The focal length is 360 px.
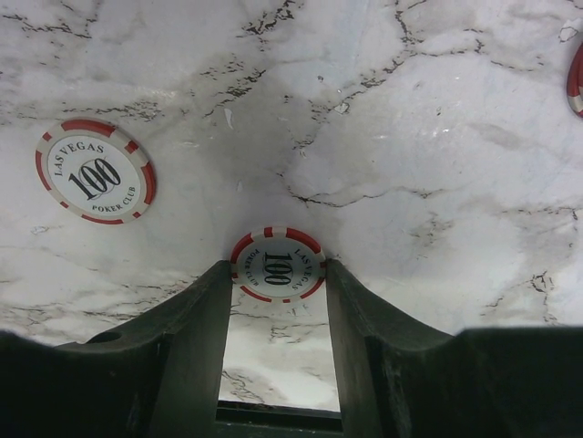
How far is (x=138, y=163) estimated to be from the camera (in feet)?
0.407

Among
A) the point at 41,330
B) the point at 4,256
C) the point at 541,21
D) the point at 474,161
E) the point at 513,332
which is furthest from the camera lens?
the point at 41,330

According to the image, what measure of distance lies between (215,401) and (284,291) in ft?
0.176

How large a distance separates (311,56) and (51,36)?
7.5 cm

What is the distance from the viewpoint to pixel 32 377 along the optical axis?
40mm

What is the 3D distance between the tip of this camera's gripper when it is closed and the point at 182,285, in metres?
0.045

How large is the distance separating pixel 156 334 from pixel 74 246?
0.314ft

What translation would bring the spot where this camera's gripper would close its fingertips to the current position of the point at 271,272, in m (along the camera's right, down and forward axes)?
(-0.004, 0.002, 0.001)

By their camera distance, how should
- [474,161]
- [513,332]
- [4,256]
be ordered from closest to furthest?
1. [513,332]
2. [474,161]
3. [4,256]

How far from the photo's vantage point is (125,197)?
13.2 centimetres

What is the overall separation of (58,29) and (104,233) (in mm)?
73

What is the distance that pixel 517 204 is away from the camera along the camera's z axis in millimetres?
133

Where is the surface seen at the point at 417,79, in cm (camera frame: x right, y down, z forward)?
(3.8, -4.3, 10.8)

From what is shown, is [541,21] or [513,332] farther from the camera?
[541,21]

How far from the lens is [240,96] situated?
11.1 cm

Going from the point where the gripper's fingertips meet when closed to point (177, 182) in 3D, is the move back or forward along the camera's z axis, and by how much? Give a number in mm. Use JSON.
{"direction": "back", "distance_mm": 20}

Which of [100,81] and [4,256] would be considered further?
[4,256]

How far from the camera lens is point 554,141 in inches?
4.66

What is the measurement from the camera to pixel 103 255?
0.149m

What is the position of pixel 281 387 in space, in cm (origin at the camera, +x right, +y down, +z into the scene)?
(-0.7, 9.6, 20.6)

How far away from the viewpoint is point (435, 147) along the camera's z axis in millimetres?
120

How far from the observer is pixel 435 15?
0.098m

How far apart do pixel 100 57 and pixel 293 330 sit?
0.450ft

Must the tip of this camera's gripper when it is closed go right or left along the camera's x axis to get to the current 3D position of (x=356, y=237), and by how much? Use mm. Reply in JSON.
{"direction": "right", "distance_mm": 31}

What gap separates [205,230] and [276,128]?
51 mm

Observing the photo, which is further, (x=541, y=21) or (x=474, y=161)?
(x=474, y=161)

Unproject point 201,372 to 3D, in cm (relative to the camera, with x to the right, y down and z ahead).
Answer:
(-2.5, 4.2, 9.8)
